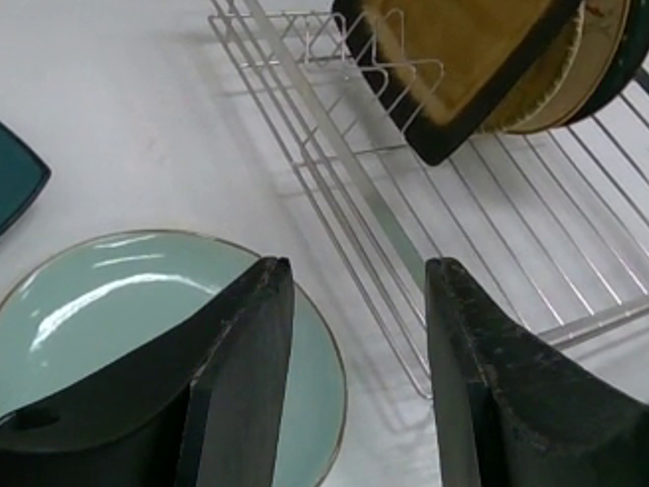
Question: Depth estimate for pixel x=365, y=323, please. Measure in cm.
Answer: Looks like 52 cm.

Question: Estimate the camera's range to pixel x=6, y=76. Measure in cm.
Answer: Depth: 56 cm.

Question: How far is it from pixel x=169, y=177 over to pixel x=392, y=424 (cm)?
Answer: approx 23 cm

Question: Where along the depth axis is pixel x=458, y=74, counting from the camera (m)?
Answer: It's about 0.56 m away.

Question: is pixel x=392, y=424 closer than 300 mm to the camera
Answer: No

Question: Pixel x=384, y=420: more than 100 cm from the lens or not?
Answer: No

